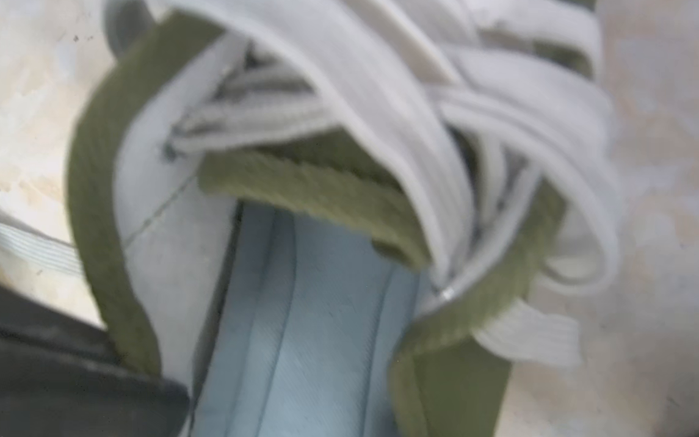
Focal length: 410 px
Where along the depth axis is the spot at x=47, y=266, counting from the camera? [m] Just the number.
0.178
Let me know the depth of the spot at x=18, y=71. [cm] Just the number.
19.2
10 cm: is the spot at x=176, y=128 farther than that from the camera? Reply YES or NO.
NO.
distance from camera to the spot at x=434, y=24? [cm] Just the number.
7.2
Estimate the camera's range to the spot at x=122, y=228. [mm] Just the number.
65
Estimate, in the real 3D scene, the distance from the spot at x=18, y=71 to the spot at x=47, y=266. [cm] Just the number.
8.9
